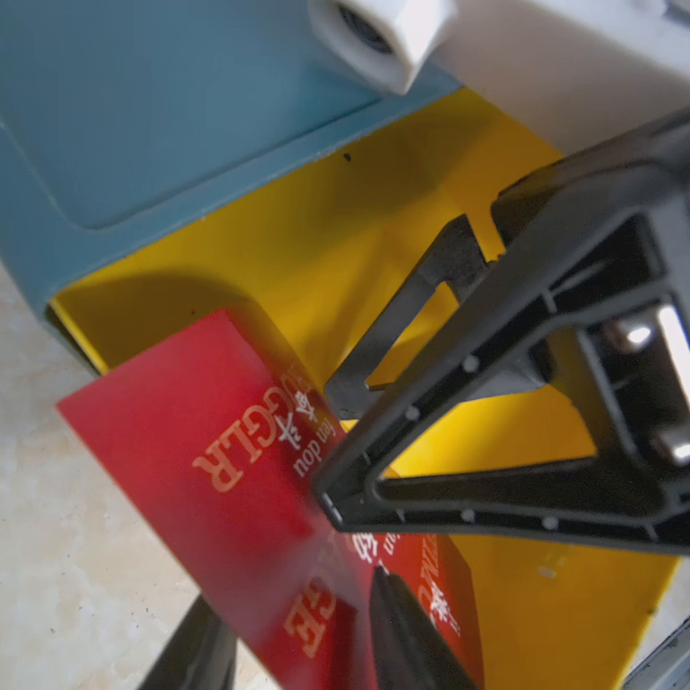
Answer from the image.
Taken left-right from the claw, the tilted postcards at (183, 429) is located 2cm left.
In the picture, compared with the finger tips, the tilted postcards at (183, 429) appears higher.
